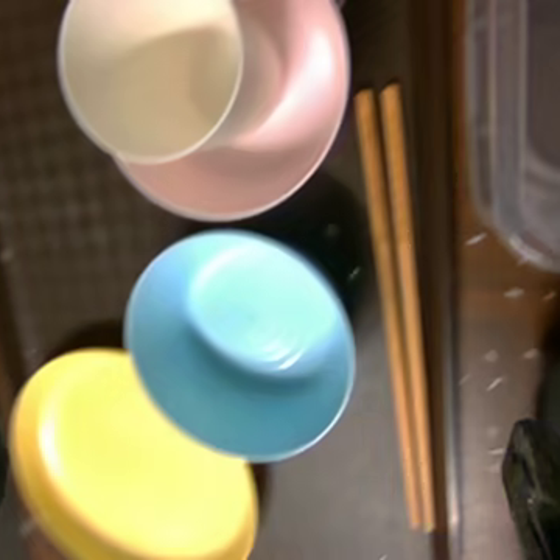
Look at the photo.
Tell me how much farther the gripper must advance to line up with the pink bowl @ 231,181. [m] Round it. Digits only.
0.18
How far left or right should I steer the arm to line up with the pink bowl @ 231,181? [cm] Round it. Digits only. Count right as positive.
-1
